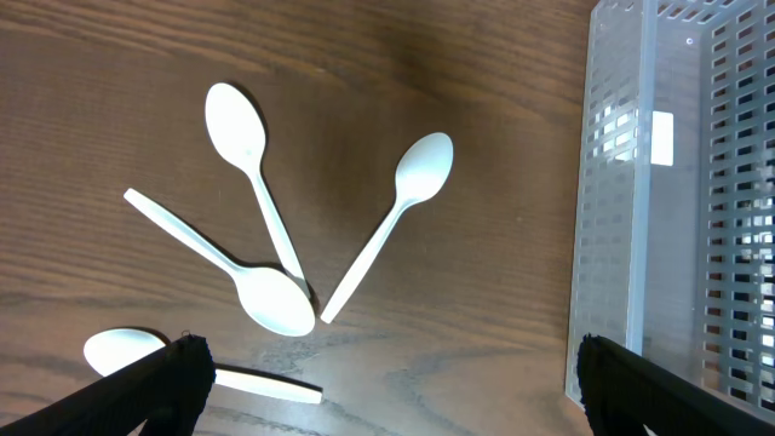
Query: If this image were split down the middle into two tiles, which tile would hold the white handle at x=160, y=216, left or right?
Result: left
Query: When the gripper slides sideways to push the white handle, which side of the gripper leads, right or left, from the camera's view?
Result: left
